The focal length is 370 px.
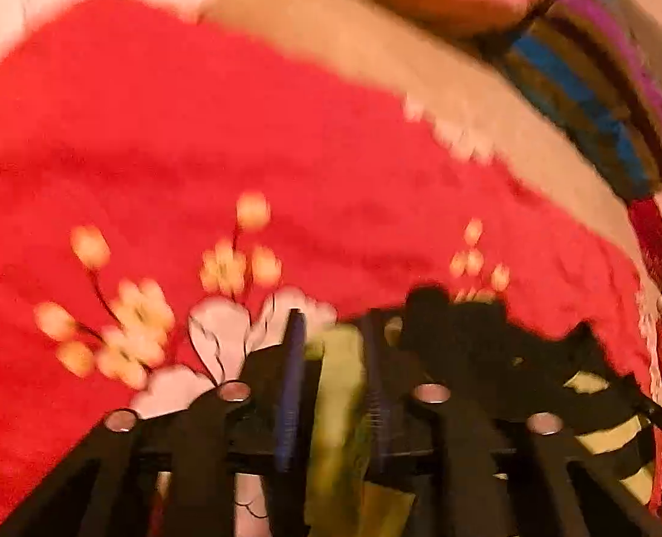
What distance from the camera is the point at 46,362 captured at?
120mm

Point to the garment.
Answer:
[459,326]

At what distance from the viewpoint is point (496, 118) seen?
49.6cm

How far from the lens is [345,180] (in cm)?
24.3

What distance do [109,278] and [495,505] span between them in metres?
0.167

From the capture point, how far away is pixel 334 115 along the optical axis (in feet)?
0.859

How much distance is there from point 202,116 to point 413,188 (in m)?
0.163

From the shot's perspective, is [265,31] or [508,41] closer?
[265,31]

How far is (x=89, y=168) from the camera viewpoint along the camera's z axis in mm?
157

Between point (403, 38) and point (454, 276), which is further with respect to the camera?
point (403, 38)

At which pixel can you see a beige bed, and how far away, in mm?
[363,30], 417 mm

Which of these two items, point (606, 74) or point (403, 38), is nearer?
point (403, 38)

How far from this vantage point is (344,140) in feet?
0.841

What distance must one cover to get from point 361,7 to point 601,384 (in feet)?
1.944

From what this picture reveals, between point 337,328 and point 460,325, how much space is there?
3.58 inches

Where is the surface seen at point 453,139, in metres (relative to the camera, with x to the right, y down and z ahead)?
(0.120, -0.124, 0.332)

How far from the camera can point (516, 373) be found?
23.9cm

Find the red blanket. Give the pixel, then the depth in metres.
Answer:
(151, 139), 0.182 metres

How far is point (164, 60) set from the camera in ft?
0.673

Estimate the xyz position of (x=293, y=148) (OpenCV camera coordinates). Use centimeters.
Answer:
(-2.4, -7.7, 23.0)
